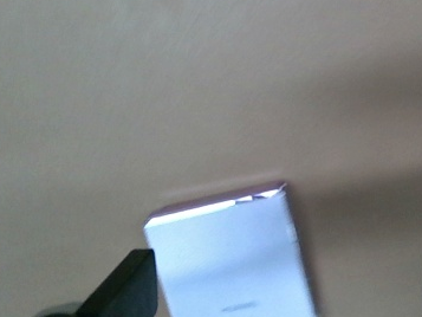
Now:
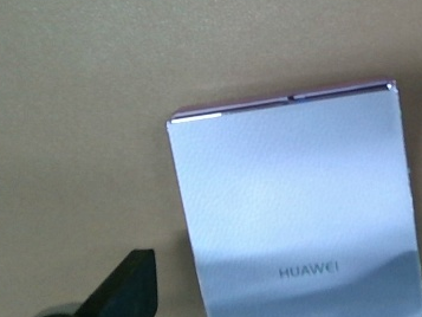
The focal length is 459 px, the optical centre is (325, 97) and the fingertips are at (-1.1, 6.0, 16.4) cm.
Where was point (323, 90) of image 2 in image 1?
[246, 195]
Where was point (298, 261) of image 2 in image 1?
[232, 302]
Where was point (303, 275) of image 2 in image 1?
[236, 310]
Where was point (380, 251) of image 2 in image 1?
[284, 293]
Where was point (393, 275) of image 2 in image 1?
[293, 307]
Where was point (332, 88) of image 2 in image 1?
[252, 192]
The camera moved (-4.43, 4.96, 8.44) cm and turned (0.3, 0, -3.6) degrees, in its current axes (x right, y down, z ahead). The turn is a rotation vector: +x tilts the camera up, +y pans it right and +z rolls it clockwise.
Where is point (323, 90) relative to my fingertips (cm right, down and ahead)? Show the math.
Match in image 1: (246, 195)
Lens distortion: small
With the camera's turn undone = (246, 195) rotated by (-0.3, 0, 3.6) degrees = (240, 192)
Shift in y = 192 - 90 = 102 px
Pixels from centre = 192 - 97 = 95 px
Depth = (focal length * move down - pixels from centre * move ahead) / shift = (459 * 4.96 - 95 * 8.44) / 102 = (2276.64 - 801.8) / 102 = 1474.84 / 102 = 14.5 cm
Right of the camera = (x - centre x) * depth / focal length = (323 - 325) * 14.5 / 459 = -0.1 cm
Down from the camera = (y - centre y) * depth / focal length = (90 - 97) * 14.5 / 459 = -0.2 cm
From the fingertips = (right, down, depth) - fingertips = (-0.1, -0.2, 14.5) - (-1.1, 6.0, 16.4) = (1.0, -6.2, -1.9) cm
Between the fingers? no
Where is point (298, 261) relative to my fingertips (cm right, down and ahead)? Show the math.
Match in image 1: (232, 302)
Lens distortion: small
With the camera's turn undone = (232, 302) rotated by (-0.3, 0, 3.6) degrees = (219, 299)
Shift in x = 219 - 298 = -79 px
Pixels from centre = 219 - 325 = -106 px
Depth = (focal length * move right - pixels from centre * move ahead) / shift = (459 * (-4.43) - (-106) * 8.44) / (-79) = (-2033.37 - (-894.64)) / (-79) = -1138.73 / (-79) = 14.4 cm
Right of the camera = (x - centre x) * depth / focal length = (298 - 325) * 14.4 / 459 = -0.8 cm
Down from the camera = (y - centre y) * depth / focal length = (261 - 97) * 14.4 / 459 = 5.1 cm
From the fingertips = (right, down, depth) - fingertips = (-0.8, 5.1, 14.4) - (-1.1, 6.0, 16.4) = (0.3, -0.9, -2.0) cm
Between the fingers? maybe
